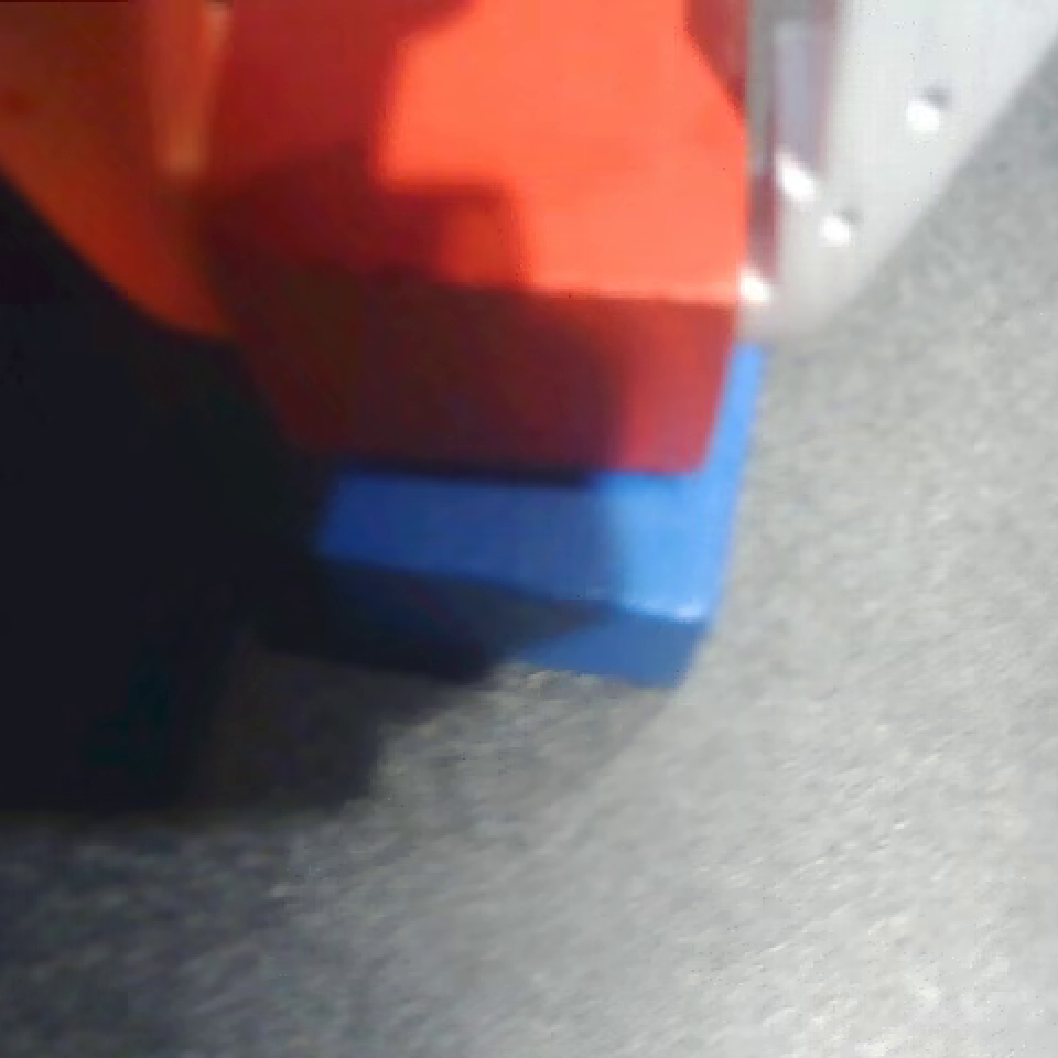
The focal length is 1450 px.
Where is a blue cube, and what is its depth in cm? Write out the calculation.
Position in the image: (591, 574)
Edge pixels: (363, 469), (732, 520)
Span in pixels = √((732 - 363)² + (520 - 469)²) = 373 px
True span ≈ 2.5 cm
Distance from the camera = focal length × true span / span in pixels = 1450 × 2.5 / 373 = 9.7 cm
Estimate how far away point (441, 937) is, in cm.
10.4
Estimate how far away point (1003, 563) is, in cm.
11.9
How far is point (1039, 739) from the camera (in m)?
0.114
